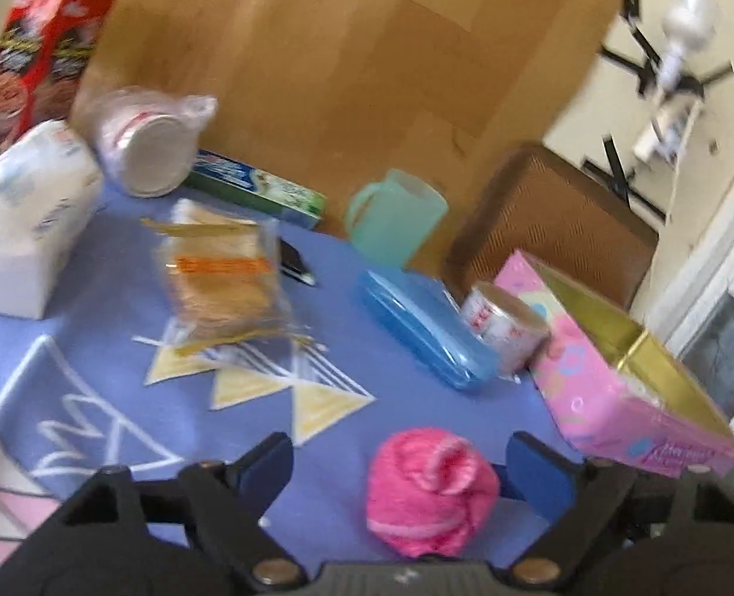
In camera coordinates, the open pink box at pixel (620, 380) has a depth of 0.296 metres.
The estimated depth of point (590, 13) from the camera is 0.444 metres.
From the camera's viewpoint, the closer of point (100, 146) and point (629, 19) is point (100, 146).
The segment joining the open pink box at pixel (620, 380) and point (210, 294) has a length of 0.296 metres.
Of point (367, 402) and point (710, 239), the one nearer the lens is point (367, 402).
The distance between the lens and point (271, 357) is 0.250 metres.
The scene depth at point (210, 294) is 0.230 metres.
Point (629, 19) lies at a distance from point (100, 146) of about 0.676 metres.
